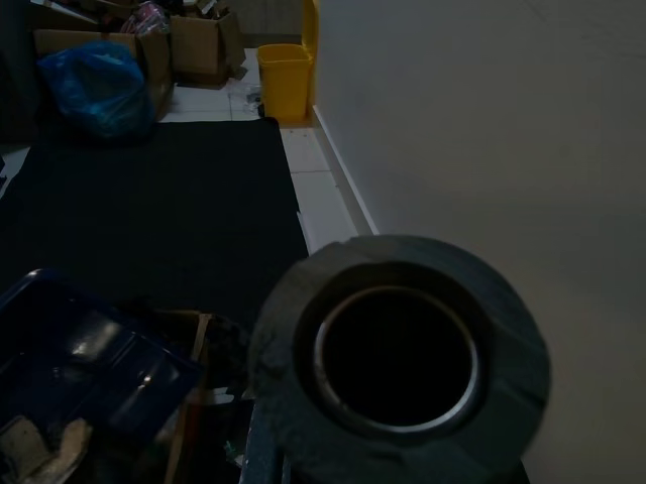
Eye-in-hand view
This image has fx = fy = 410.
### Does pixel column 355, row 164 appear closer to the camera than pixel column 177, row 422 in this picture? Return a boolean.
false

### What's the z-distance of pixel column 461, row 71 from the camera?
~26.4 inches

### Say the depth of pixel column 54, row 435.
~22.9 inches

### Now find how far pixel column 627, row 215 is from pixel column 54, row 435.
~30.0 inches

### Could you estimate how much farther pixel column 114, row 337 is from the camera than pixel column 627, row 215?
~8.6 inches

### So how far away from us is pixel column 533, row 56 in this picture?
~20.2 inches

